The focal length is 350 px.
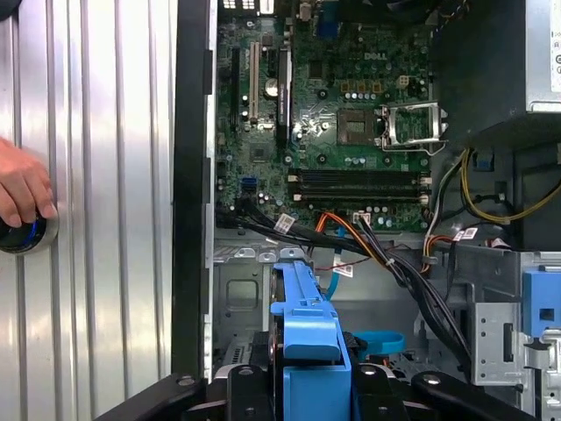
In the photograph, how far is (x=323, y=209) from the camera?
39.0cm

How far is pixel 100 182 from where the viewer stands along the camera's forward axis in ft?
1.342

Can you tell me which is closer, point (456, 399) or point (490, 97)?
point (456, 399)

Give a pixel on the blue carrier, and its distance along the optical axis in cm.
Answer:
[302,329], 11.5 cm

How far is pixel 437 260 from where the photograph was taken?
38.7cm

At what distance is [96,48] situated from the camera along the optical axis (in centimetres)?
40.9

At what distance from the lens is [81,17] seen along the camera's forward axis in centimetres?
41.3

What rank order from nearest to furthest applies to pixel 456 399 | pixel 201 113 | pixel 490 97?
pixel 456 399 → pixel 201 113 → pixel 490 97

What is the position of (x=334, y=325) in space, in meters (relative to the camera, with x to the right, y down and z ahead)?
(0.019, 0.037, 0.116)

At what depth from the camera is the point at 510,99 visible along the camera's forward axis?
27.9cm

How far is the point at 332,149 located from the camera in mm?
400

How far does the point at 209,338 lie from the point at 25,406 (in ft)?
1.065

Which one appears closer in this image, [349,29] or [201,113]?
[201,113]

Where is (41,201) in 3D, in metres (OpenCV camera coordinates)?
(-0.257, -0.014, 0.374)

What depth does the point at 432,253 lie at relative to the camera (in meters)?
0.390

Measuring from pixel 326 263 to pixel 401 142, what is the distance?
16.3 cm

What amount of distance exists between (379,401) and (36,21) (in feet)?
1.733

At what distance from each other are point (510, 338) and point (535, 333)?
0.016m
